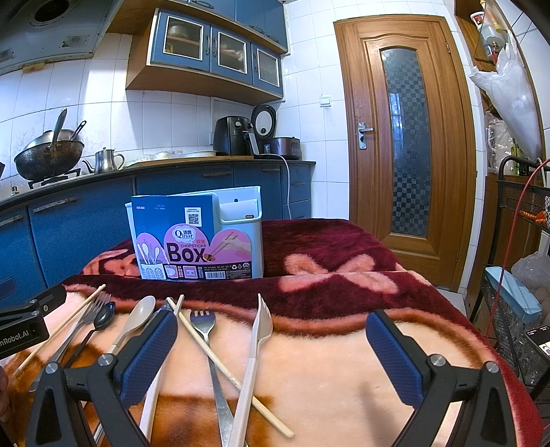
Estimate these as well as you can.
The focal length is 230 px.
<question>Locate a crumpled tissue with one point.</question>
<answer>I'd need a view that shows the crumpled tissue, and this one doesn't.</answer>
<question>Hey, which is nearer the camera, the spot at <349, 244> or the spot at <299, 110>? Reply in plain English.</question>
<answer>It looks like the spot at <349, 244> is nearer.</answer>
<question>At which pixel can you see a crossing chopstick, and how far away, in millimeters?</question>
<answer><227, 372>, 128 millimeters</answer>
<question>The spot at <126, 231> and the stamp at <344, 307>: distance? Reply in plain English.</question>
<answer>The camera can't see the stamp from here.</answer>
<question>Give a pixel on a pink-and-maroon blanket, and its distance along the optical axis in millimeters.</question>
<answer><326, 360>, 141 millimeters</answer>
